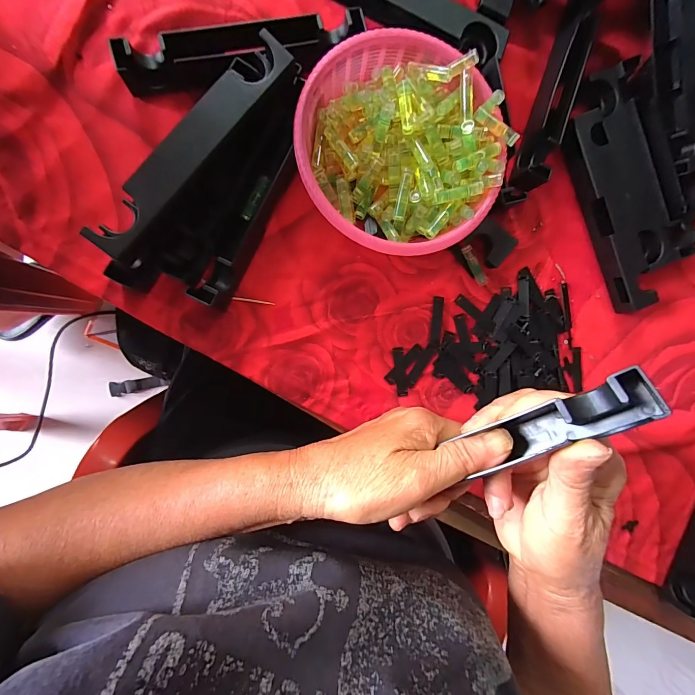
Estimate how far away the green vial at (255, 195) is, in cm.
30.0
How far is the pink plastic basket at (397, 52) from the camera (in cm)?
30.2
